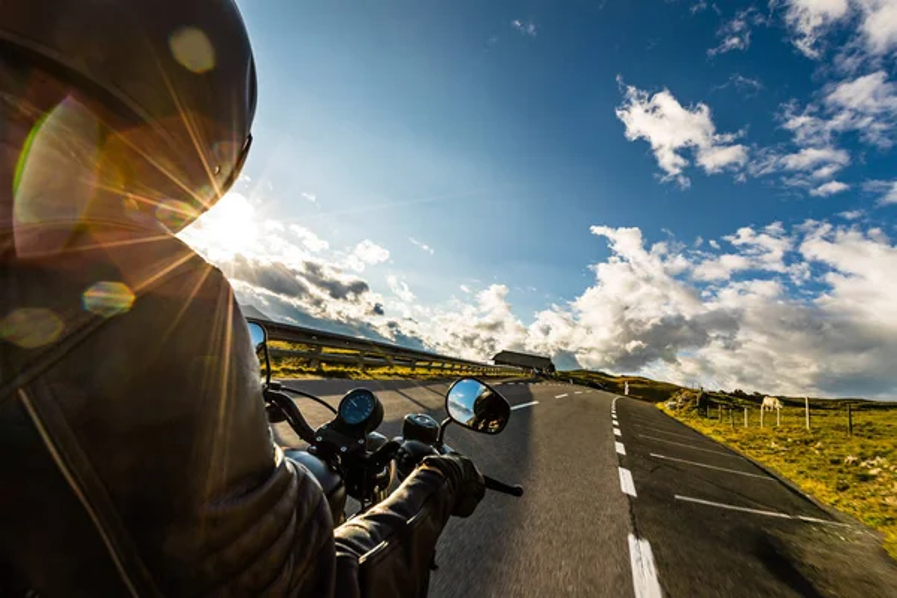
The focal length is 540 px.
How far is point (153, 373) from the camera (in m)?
0.538
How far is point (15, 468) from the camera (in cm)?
50.3
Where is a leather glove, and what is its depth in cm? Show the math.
Position in the image: (459, 480)
Edges: (443, 455), (476, 509)
Size in pixels = √((476 - 443)² + (509 - 455)²) = 63 px
Actual size ≈ 9.7 cm
Distance = focal length · actual size / size in pixels = 540 · 9.7 / 63 = 83.1 cm
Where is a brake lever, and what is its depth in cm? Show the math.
Position in the image: (489, 480)
Edges: (435, 447), (519, 497)
Size in pixels = √((519 - 435)² + (497 - 447)²) = 98 px
Actual size ≈ 15.4 cm
Distance = focal length · actual size / size in pixels = 540 · 15.4 / 98 = 84.9 cm
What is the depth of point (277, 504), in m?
0.578
